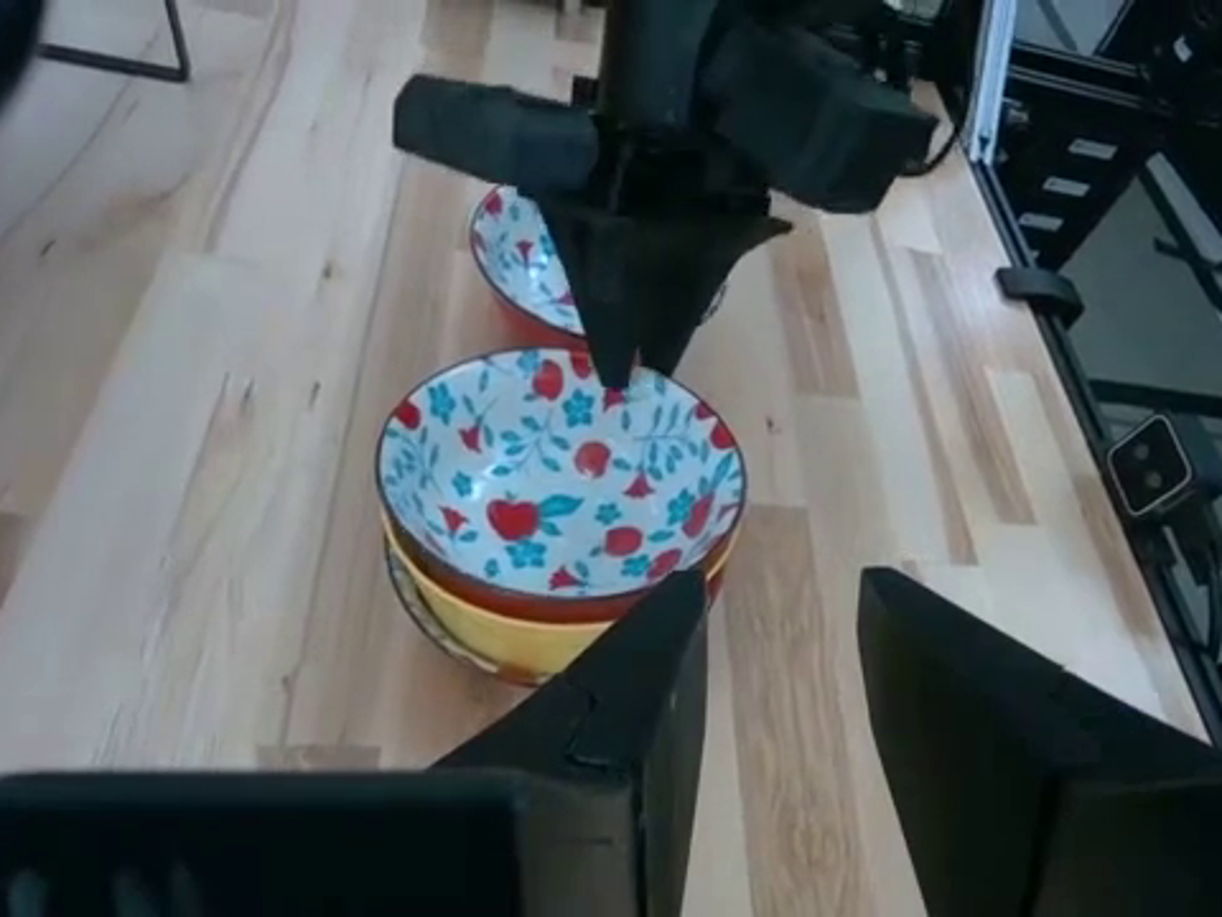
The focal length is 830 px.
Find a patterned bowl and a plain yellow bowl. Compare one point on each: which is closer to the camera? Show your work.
Patterned bowl: at (561, 482), depth: about 31.8 cm
Plain yellow bowl: at (538, 648), depth: about 24.5 cm
Compare the depths: 24.5 < 31.8
Answer: plain yellow bowl
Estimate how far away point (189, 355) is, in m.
0.359
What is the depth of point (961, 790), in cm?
7.5
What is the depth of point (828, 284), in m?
0.504
